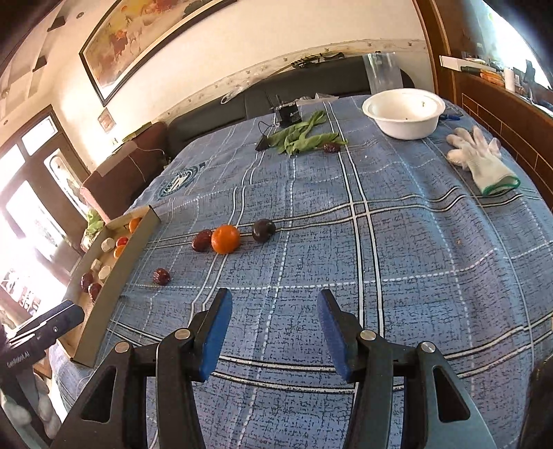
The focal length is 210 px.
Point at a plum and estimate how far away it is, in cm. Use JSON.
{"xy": [264, 230], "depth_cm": 21.9}
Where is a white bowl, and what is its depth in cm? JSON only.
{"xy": [404, 111], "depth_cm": 28.4}
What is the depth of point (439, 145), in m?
0.227
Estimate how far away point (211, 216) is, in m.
0.299
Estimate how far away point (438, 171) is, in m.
0.190
